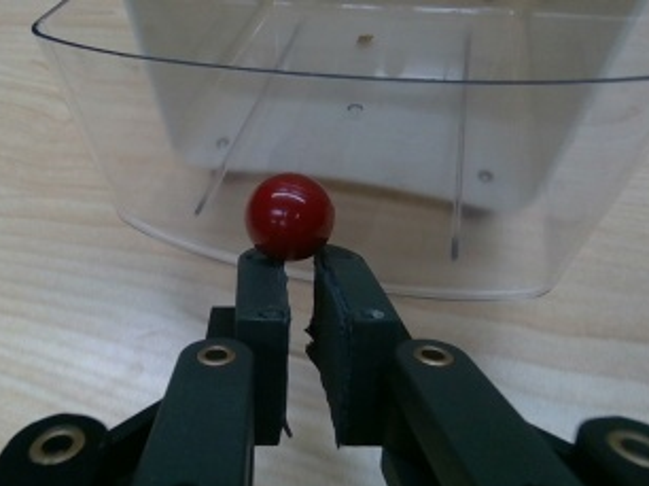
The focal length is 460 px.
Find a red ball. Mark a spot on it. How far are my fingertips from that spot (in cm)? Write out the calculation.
Where the fingertips would meet: at (296, 281), depth: about 11.2 cm
Red ball: at (289, 213), depth: about 9.8 cm
Forward = object depth - fingertip depth = 9.8 - 11.2 = -1.4 cm
Right of the fingertips: about -0.3 cm
Down from the fingertips: about -1.5 cm
Straight-line distance = sqrt(forward^2 + right^2 + down^2) = sqrt((-1.4)^2 + (-0.3)^2 + (-1.5)^2) = 2.1 cm
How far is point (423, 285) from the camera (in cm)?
15.3
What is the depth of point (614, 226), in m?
0.158
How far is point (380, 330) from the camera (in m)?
0.075
